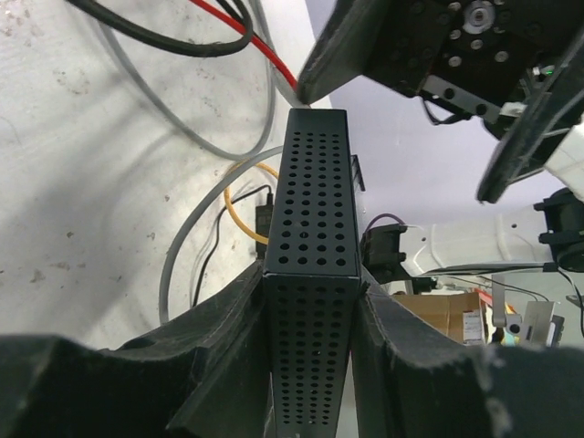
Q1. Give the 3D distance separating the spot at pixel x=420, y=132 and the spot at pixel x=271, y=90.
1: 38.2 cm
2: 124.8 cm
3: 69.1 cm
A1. 1

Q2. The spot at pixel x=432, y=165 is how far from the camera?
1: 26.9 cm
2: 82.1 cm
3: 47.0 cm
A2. 2

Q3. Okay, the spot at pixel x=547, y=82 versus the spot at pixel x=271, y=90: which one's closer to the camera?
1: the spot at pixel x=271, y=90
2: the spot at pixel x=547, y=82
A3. 2

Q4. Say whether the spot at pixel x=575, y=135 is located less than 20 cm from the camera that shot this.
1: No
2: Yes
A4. 1

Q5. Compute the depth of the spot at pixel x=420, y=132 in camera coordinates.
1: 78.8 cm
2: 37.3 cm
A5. 1

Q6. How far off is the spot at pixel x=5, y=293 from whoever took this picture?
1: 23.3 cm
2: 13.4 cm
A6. 1

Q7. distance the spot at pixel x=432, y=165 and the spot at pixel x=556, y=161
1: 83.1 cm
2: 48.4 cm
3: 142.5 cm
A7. 2

